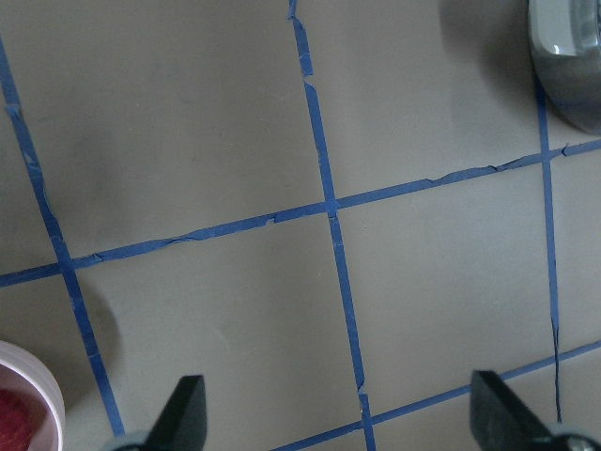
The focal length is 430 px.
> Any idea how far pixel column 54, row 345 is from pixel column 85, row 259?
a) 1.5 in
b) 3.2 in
b)
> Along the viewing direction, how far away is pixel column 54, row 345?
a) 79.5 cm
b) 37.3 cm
b)
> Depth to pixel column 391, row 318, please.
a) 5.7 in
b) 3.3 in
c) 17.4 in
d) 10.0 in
c)
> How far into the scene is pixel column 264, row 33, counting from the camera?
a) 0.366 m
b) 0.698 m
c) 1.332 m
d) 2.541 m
a)
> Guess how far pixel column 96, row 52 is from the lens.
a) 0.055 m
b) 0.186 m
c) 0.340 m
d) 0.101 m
c)
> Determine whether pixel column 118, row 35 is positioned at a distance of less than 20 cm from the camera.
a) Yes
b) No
b)
